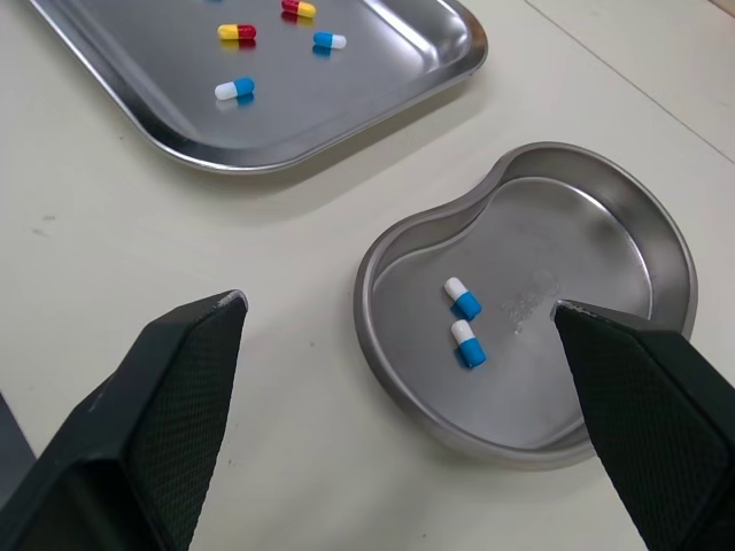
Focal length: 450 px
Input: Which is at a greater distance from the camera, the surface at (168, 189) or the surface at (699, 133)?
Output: The surface at (699, 133)
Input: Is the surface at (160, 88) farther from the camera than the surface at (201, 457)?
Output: Yes
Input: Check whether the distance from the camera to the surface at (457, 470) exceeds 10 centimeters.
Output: Yes
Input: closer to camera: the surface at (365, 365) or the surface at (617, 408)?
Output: The surface at (617, 408)
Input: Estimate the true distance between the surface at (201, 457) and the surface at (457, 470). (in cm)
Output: About 11.4 centimeters
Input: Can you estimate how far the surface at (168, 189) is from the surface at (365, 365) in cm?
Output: About 11.5 centimeters
